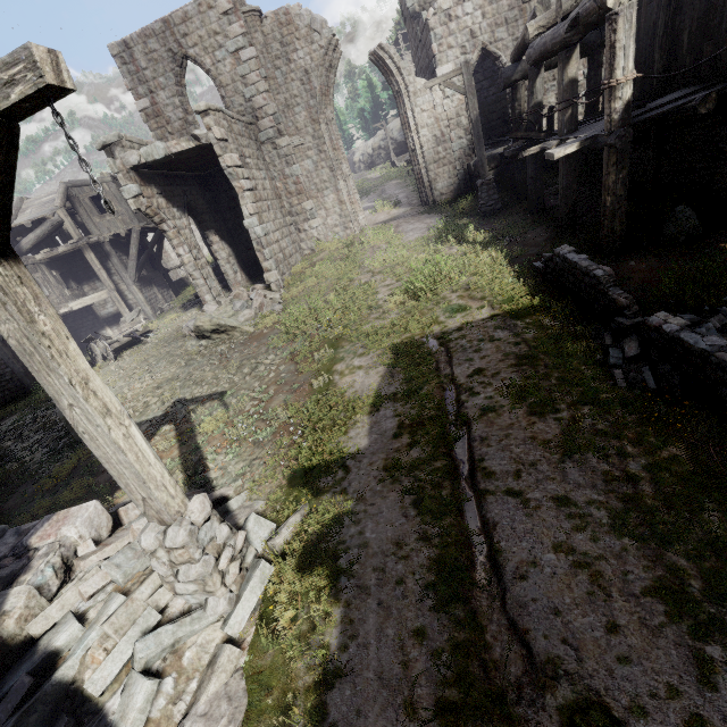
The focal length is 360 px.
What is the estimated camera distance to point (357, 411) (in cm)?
594

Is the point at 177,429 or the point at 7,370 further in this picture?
the point at 7,370

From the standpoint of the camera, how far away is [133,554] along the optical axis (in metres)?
4.21

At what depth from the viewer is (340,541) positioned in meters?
4.09

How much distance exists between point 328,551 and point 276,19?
2015 centimetres

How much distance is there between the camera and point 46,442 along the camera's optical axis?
1026 cm

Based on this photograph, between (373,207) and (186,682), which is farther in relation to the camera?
(373,207)

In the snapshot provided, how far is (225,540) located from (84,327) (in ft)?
81.0

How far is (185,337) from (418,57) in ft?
59.9

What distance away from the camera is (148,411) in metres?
9.27

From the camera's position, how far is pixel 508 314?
703 centimetres

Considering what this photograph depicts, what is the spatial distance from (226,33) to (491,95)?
1407 cm

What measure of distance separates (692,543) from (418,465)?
2622 mm

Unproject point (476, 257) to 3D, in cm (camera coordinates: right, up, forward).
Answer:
(318, 299, 1023)

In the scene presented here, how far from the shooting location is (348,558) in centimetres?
387

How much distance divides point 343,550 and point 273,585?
2.97 ft

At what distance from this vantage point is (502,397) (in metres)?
5.20

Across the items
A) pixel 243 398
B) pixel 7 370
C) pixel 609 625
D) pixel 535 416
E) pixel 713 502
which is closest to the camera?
pixel 609 625

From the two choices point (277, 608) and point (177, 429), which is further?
point (177, 429)

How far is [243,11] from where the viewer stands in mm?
14805

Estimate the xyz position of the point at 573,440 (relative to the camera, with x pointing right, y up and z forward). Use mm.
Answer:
(2385, -873, 4137)

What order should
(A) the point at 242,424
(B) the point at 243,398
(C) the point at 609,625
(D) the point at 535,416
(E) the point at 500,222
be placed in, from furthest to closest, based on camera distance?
(E) the point at 500,222, (B) the point at 243,398, (A) the point at 242,424, (D) the point at 535,416, (C) the point at 609,625

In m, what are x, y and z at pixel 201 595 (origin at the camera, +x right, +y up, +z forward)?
(-1.67, -2.39, 3.75)
